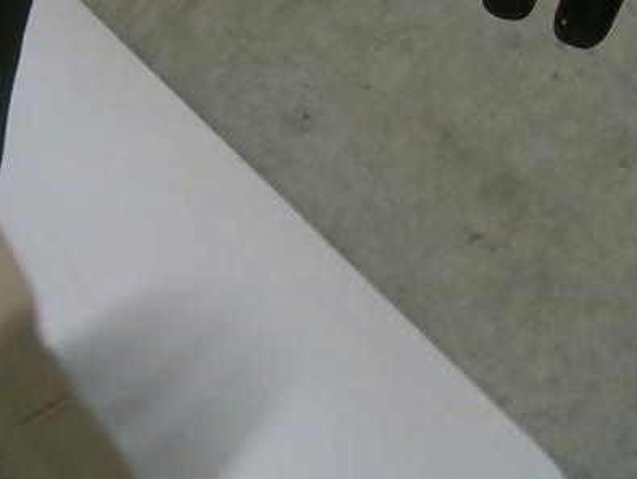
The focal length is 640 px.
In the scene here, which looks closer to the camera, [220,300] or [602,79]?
[220,300]

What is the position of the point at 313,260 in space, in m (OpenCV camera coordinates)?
(-0.004, 0.019, 0.588)

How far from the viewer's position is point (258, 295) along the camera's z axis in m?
0.464

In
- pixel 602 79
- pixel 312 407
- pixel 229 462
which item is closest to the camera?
pixel 229 462

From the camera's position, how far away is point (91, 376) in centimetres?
29.7

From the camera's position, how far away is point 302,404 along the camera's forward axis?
40.1 centimetres

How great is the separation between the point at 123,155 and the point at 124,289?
15.2 centimetres

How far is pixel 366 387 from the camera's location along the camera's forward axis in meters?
0.475

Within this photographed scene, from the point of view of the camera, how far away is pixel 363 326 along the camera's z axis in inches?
21.84

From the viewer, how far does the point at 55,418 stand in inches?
10.56

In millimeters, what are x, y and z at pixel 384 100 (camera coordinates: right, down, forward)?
(63, -133, 601)

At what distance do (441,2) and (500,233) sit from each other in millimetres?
222

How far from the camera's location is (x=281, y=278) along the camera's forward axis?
0.515m

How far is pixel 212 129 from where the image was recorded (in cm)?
64.6

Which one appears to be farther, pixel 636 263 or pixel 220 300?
pixel 636 263

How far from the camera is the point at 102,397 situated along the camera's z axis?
0.294 metres

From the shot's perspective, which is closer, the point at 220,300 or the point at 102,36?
the point at 220,300

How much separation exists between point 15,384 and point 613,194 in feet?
1.658

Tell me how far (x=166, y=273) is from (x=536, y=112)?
0.364m

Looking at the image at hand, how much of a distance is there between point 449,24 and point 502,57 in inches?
2.23

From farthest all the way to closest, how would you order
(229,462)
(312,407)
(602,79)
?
1. (602,79)
2. (312,407)
3. (229,462)

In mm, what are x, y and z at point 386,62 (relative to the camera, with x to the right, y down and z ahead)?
(64, -168, 592)

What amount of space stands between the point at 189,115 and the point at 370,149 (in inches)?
7.25
